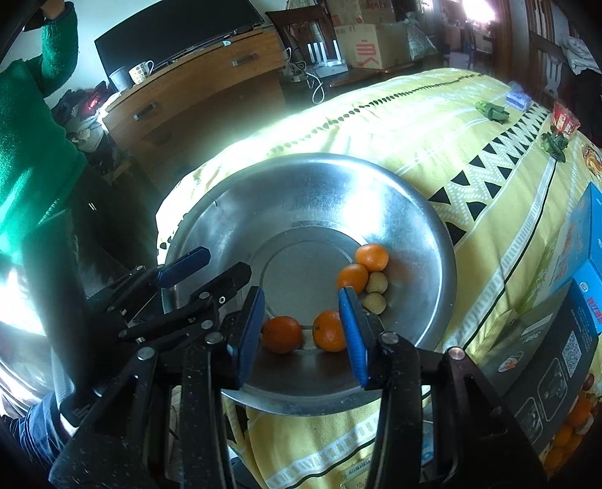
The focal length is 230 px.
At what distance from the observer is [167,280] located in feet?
0.56

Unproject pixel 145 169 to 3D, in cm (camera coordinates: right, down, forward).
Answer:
(-69.0, -31.6, 85.2)

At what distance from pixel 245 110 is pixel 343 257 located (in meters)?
0.95

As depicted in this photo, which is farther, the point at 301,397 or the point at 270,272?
the point at 270,272

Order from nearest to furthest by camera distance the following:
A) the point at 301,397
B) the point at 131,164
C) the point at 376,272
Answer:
the point at 301,397, the point at 376,272, the point at 131,164

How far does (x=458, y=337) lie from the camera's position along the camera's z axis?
0.19m

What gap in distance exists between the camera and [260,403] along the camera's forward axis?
0.13 metres

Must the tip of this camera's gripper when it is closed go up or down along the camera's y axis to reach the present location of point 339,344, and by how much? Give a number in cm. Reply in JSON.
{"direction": "down", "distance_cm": 6.3}

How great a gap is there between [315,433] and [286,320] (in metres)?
0.12

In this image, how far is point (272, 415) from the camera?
0.18 m

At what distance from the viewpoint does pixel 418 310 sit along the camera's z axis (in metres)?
0.19

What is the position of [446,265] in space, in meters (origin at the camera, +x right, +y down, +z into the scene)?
(0.138, 0.024, 0.181)

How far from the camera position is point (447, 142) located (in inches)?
14.59

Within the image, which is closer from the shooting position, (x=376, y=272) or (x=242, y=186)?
(x=376, y=272)

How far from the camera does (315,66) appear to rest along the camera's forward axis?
1.11m

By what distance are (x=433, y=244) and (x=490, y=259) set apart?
0.12 metres

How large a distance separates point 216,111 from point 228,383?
1.06 metres

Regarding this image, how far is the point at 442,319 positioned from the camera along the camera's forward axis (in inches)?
6.02

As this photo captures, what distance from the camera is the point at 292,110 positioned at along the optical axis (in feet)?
3.63

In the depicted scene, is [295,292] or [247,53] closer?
[295,292]

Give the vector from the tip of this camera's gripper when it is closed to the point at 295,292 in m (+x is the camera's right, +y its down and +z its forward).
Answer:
(-0.003, 0.027, 0.140)

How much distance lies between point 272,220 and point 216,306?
19.2 cm

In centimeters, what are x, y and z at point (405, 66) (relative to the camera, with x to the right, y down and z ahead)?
(75.4, -119.8, 113.9)

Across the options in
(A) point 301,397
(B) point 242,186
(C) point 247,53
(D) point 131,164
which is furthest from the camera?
(D) point 131,164

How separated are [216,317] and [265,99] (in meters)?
1.10

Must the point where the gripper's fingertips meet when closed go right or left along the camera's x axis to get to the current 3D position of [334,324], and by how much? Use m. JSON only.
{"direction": "right", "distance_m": 0.034}

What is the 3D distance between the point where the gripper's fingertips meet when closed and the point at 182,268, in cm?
11.4
